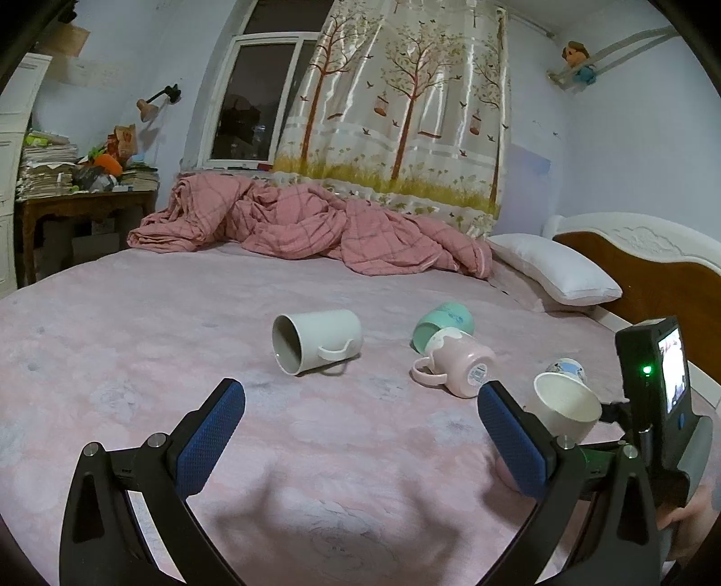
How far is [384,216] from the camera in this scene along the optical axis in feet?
3.664

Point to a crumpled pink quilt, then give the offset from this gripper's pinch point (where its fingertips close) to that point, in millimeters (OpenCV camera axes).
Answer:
(307, 221), offset (-192, -331, 849)

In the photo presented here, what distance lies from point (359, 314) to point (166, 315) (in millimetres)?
386

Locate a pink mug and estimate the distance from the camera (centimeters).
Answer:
(455, 365), 34.4 centimeters

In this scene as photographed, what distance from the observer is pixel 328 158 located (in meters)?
1.163

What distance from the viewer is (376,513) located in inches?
6.48

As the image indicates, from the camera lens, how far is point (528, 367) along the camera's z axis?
455 millimetres

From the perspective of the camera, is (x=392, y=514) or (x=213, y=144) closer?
(x=392, y=514)

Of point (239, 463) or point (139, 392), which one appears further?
point (139, 392)

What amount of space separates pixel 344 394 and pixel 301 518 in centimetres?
17.4

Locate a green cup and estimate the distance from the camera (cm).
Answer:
(444, 322), 43.2 cm

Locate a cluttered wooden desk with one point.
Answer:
(81, 199)

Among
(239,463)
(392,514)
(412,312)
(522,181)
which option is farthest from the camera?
(522,181)

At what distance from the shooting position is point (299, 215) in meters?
0.985

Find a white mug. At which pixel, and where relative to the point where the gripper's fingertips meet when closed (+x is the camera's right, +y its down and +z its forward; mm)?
(316, 341), offset (-52, 12, 200)

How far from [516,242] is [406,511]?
1.200 metres

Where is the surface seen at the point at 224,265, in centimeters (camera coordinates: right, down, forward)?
(-39.2, -10.7, 73.7)

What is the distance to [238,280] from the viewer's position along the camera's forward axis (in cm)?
63.7

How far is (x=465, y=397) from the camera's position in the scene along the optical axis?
0.345m

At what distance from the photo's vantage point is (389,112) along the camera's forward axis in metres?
1.146

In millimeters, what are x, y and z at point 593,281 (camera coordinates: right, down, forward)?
(869, -77, 757)

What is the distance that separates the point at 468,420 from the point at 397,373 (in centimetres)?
12.6

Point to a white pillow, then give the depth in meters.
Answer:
(554, 266), 0.820 meters
